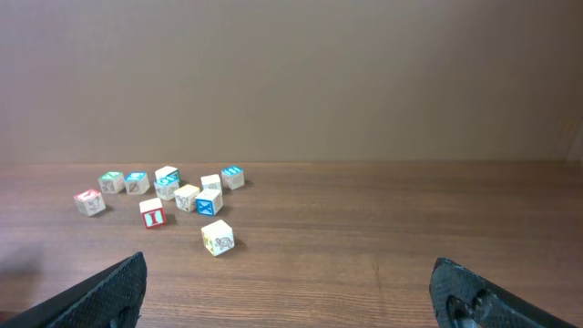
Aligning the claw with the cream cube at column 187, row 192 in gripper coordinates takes 164 mm to the left and 167 mm down.
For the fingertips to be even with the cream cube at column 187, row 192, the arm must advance 337 mm.
